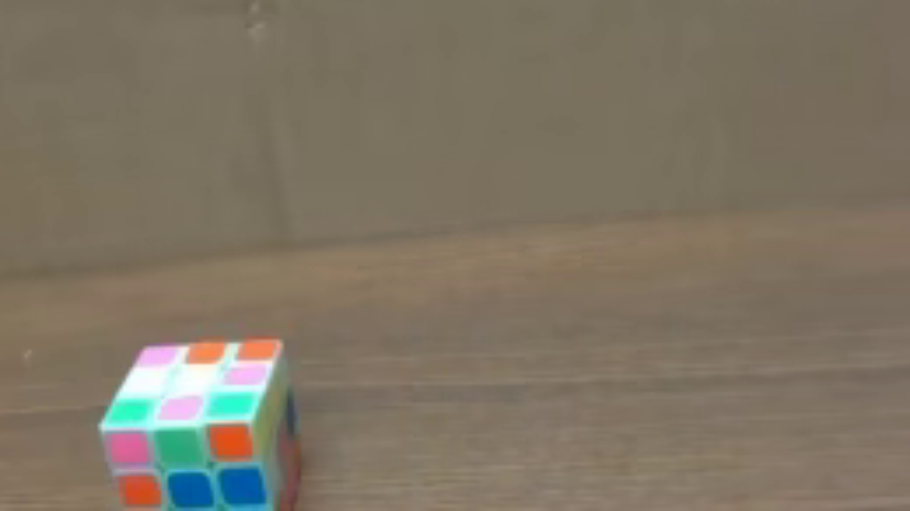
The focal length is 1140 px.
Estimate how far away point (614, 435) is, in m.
0.44
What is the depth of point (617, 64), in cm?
56.6
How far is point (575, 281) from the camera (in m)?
0.56
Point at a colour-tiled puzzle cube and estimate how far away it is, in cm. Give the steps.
Location: (197, 432)
Edge pixels: (107, 454), (296, 442)
Size in the image = √((296 - 107)² + (454 - 442)²) = 189 px
True size ≈ 6.8 cm
Depth = focal length × true size / size in the image = 1140 × 6.8 / 189 = 41.0 cm
